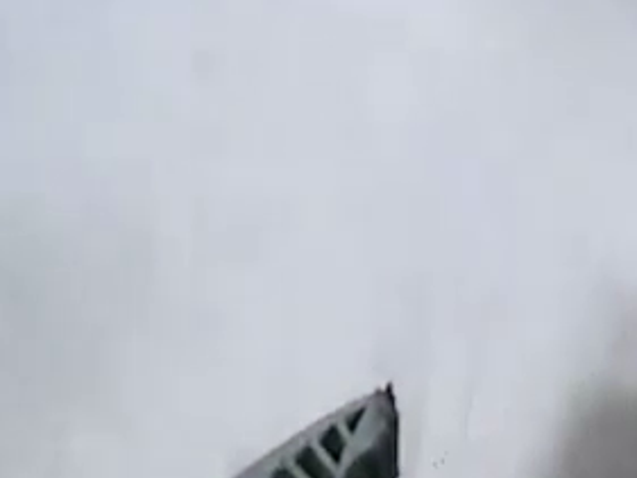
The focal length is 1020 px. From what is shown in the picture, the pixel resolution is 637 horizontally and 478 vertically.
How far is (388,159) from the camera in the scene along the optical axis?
33.4 centimetres

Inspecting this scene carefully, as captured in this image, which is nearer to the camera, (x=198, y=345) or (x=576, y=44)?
(x=198, y=345)

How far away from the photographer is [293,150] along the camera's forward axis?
32.8cm

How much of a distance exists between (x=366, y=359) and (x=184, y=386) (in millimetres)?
50

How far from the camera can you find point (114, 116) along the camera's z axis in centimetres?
32.0

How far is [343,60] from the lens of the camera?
0.35m

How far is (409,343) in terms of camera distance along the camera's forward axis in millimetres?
298

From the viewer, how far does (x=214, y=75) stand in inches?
13.29

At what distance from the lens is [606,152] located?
35.8 cm

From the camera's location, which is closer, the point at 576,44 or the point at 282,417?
the point at 282,417

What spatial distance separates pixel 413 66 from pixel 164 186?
0.10 metres

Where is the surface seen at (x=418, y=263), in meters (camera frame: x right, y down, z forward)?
(0.030, 0.008, 0.314)

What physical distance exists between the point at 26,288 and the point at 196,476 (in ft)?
0.22

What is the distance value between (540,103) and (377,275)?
4.05 inches

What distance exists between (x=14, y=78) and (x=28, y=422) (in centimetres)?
11.0

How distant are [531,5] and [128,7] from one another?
153 mm

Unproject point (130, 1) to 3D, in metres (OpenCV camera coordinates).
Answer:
(-0.061, -0.078, 0.348)

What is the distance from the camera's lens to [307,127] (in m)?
0.33

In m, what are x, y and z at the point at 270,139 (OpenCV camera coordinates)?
(-0.015, -0.031, 0.328)

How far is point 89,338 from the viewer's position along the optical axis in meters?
0.28
